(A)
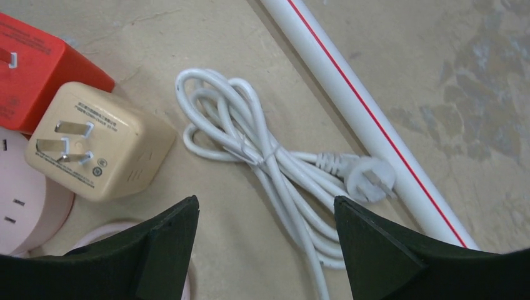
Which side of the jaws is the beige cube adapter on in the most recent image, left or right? left
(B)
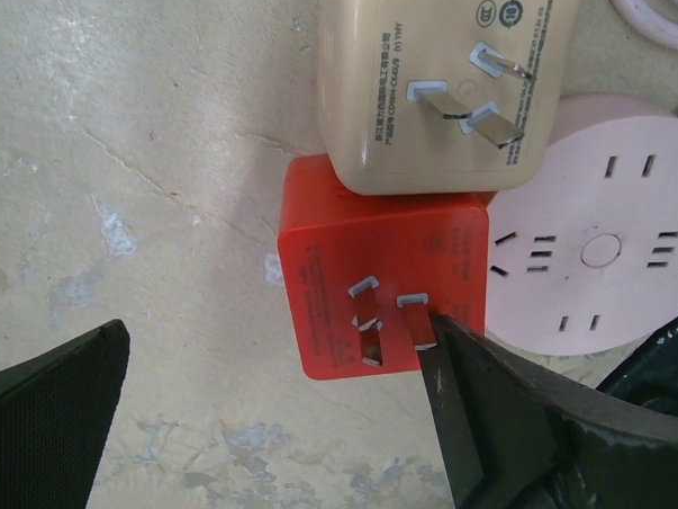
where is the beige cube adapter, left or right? right
